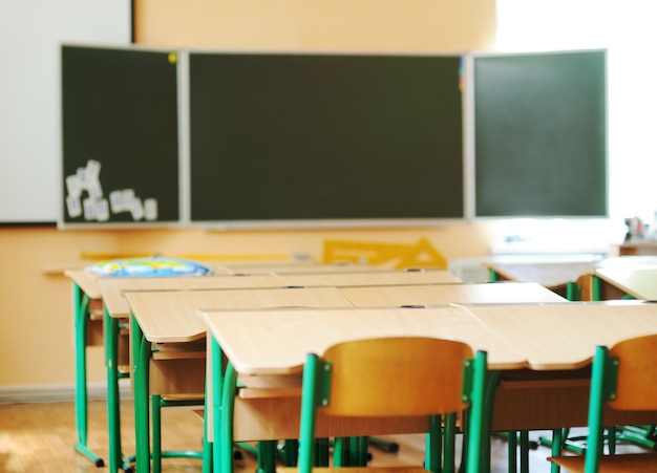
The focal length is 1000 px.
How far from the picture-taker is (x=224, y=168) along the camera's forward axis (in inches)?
220

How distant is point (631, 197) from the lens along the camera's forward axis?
249 inches

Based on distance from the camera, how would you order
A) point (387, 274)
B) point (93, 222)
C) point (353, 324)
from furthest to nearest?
point (93, 222) → point (387, 274) → point (353, 324)

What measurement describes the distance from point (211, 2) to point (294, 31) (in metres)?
0.51

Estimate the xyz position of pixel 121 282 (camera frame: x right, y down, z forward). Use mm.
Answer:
(-798, 178, 3854)

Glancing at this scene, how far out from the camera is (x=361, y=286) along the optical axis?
362cm

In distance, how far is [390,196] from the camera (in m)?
5.82

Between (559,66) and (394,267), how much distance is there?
1534mm

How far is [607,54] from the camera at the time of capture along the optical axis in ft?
19.1

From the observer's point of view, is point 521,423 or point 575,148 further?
point 575,148

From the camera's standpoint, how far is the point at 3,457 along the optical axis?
14.2 feet

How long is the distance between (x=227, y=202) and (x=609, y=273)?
2341 millimetres

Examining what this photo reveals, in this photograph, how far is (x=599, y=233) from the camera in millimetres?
6289

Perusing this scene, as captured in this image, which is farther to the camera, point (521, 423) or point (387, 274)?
point (387, 274)

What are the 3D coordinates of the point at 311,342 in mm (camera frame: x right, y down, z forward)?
(-40, 243, 2295)

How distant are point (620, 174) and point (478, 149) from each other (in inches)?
43.1

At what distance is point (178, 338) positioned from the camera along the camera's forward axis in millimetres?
2662

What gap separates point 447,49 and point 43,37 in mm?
2366

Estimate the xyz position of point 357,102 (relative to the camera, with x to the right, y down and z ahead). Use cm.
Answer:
(17, -77, 575)

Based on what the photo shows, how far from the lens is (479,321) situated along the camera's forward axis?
262 cm

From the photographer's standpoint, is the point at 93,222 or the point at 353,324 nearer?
the point at 353,324

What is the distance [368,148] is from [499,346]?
352 centimetres

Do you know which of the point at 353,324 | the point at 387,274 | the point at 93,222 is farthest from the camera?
the point at 93,222
